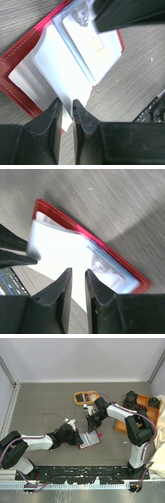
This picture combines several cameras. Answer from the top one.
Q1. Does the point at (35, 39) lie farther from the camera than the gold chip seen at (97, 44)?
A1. No.

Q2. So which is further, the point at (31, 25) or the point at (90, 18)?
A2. The point at (90, 18).

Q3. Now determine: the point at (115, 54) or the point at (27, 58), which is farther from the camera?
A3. The point at (115, 54).

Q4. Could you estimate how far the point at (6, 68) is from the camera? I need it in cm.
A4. 11.8 centimetres.

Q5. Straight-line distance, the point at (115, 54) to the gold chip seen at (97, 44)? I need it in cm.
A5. 3.9 centimetres.

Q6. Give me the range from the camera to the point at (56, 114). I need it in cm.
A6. 10.1 centimetres.

